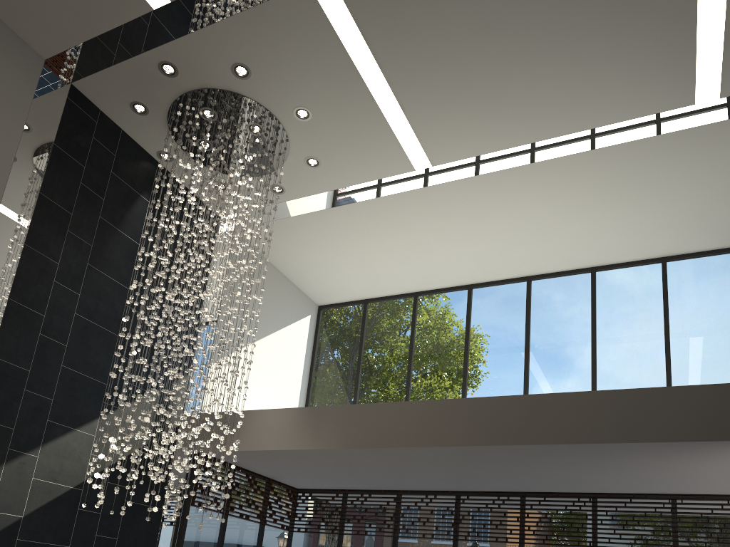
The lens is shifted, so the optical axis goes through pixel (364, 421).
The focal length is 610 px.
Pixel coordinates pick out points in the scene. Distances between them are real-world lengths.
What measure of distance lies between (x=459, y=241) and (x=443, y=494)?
339cm

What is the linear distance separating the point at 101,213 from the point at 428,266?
438 cm

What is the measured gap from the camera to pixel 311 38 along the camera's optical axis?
17.7 feet

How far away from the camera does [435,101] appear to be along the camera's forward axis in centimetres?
593

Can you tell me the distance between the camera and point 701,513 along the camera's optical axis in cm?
690

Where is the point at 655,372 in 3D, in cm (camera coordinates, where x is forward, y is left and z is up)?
(765, -362, 61)

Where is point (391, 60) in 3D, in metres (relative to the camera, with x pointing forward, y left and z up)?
(5.53, -0.23, 3.25)

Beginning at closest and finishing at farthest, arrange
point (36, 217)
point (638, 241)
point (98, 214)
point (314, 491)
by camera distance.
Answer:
point (36, 217)
point (98, 214)
point (638, 241)
point (314, 491)

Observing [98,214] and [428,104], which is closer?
[428,104]

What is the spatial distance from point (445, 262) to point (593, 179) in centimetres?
239

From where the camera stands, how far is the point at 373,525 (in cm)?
873

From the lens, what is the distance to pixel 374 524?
341 inches

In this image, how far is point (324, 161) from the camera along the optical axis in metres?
6.90

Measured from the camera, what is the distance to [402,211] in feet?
25.1

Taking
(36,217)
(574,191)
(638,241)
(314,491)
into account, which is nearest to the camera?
(36,217)

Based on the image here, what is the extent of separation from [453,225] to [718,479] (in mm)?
4248

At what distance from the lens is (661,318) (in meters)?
7.81

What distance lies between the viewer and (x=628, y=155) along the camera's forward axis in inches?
250

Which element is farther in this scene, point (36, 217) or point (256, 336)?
point (256, 336)

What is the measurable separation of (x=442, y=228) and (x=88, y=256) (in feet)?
13.9

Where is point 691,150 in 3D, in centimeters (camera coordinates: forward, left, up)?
(620, -329, 273)

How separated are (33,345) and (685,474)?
6433 millimetres

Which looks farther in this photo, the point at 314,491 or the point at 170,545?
the point at 314,491
